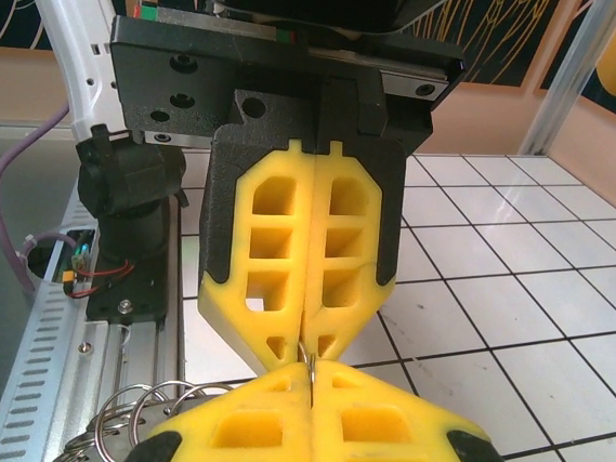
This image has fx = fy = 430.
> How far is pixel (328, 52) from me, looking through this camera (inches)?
roughly 4.8 inches
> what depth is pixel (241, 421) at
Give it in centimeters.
roughly 7.1 centimeters
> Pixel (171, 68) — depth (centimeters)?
roughly 10.7 centimeters
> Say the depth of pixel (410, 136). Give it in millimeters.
roughly 150 millimeters
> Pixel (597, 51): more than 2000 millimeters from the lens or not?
no
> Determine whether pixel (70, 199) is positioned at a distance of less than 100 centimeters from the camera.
yes
